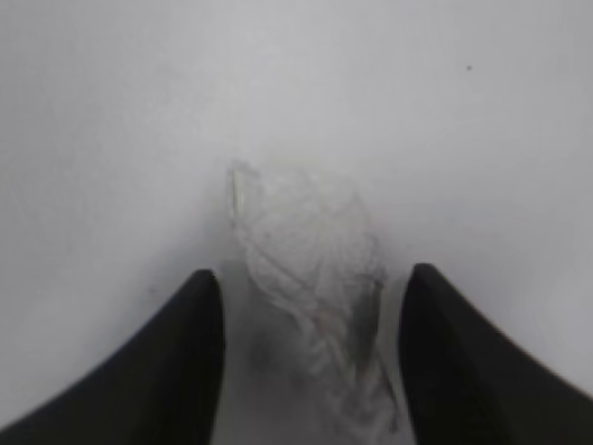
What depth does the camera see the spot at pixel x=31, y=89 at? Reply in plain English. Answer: 5.4 in, roughly.
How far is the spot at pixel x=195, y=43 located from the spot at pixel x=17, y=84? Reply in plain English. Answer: I get 1.8 in.
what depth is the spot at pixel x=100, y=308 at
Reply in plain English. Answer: It's 5.5 in away.
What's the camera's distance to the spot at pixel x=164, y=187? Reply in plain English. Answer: It's roughly 5.4 in from the lens.
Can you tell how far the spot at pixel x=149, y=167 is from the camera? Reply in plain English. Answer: Looks like 5.4 in.
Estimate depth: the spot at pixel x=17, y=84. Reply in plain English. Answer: Somewhere near 5.4 in.
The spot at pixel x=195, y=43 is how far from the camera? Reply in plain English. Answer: The spot at pixel x=195, y=43 sits about 5.3 in away.
